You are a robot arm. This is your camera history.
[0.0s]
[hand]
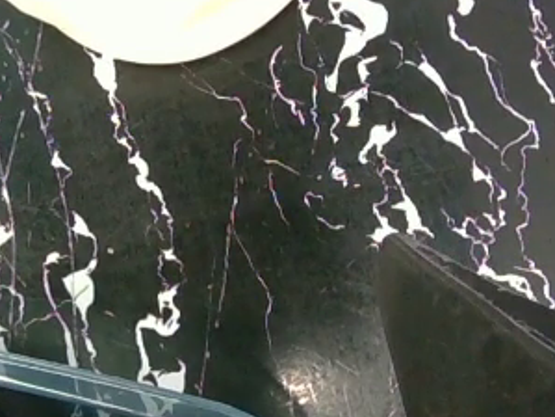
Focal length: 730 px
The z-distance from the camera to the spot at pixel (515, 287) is 349 millimetres.
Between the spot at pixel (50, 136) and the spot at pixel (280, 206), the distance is 118 millimetres.
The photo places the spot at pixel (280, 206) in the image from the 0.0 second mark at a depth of 349 millimetres.
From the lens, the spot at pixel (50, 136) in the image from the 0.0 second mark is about 348 millimetres away.
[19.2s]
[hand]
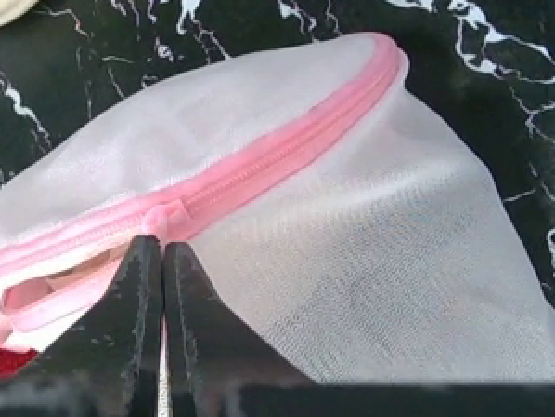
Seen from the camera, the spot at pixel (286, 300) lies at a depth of 179 millimetres.
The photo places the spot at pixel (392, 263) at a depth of 200 millimetres.
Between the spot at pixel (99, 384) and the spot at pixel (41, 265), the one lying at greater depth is the spot at pixel (41, 265).
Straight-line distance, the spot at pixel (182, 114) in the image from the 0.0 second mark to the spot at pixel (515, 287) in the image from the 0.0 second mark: 172 millimetres.
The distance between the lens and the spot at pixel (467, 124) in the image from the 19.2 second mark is 314 millimetres.
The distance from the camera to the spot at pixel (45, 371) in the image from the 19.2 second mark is 81 millimetres.
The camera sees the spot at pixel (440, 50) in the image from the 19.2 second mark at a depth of 313 millimetres.
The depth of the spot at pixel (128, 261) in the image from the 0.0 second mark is 344 millimetres.
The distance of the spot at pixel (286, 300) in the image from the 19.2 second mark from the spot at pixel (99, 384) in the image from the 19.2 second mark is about 104 millimetres.
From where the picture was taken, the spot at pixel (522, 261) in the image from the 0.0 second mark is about 351 millimetres away.
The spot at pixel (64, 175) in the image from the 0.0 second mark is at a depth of 347 millimetres.
